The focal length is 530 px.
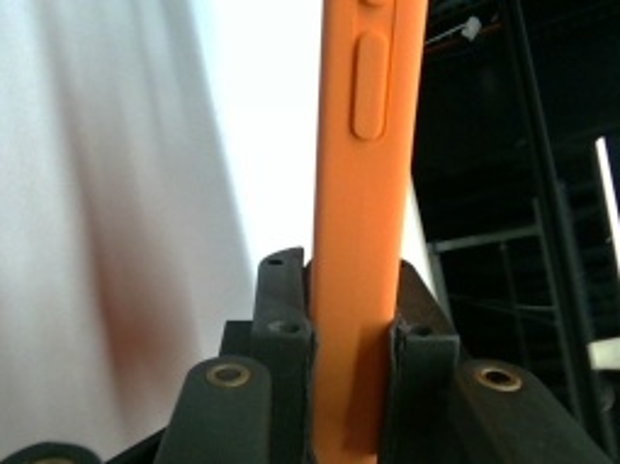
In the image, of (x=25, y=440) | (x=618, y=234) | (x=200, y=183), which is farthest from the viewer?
(x=618, y=234)

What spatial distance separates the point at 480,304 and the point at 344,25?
2067 mm

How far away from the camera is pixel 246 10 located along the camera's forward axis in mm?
249

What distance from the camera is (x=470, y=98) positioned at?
1.737m

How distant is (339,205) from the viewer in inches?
2.82

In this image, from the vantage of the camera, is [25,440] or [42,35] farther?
[42,35]

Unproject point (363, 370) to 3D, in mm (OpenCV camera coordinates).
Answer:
(8, 21, 78)

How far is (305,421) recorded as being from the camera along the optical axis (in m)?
0.076

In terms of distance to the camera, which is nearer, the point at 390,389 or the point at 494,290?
the point at 390,389

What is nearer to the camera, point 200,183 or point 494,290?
point 200,183

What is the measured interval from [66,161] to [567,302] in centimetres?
126.0

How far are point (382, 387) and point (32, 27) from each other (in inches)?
4.98

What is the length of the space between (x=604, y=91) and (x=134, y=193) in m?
1.702

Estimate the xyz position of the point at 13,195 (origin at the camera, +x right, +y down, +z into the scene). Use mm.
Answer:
(-70, -9, 120)

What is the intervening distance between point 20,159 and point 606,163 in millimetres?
1686

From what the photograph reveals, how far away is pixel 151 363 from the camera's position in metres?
0.151

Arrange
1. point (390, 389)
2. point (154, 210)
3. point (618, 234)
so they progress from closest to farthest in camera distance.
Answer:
1. point (390, 389)
2. point (154, 210)
3. point (618, 234)

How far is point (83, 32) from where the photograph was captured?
152mm

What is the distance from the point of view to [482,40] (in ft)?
5.797

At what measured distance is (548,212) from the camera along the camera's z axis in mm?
1173

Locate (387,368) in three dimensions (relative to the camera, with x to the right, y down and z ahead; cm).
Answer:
(1.1, 2.0, 7.9)

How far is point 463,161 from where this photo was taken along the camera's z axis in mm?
1706
